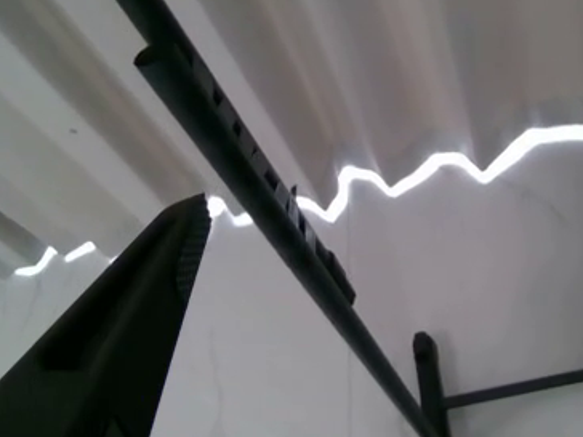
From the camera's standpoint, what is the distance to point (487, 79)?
95.2 cm

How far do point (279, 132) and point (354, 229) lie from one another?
0.844 feet

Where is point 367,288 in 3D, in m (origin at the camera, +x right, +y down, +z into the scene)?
(0.150, 0.138, 1.002)

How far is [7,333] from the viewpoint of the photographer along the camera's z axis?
132.7cm

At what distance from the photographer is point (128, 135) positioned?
43.34 inches

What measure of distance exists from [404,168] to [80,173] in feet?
2.276

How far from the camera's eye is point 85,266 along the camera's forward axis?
135.6cm

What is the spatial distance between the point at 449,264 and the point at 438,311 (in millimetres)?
96

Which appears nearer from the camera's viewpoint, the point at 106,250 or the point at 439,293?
the point at 439,293

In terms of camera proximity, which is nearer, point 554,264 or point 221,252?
point 554,264

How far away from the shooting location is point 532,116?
1.022 m

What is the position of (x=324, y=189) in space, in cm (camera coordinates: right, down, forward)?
(7.5, -6.1, 113.4)

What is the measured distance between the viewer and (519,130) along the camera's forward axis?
1.031 metres

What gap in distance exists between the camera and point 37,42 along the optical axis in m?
0.935

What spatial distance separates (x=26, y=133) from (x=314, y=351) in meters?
0.703

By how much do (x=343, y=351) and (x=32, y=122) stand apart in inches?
28.88

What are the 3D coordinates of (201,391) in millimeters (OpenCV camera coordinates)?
(-166, 327, 1006)

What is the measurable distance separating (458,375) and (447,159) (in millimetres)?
465

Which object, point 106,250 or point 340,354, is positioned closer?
point 340,354

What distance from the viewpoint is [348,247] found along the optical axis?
1066 millimetres

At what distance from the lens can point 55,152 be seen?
1130 mm
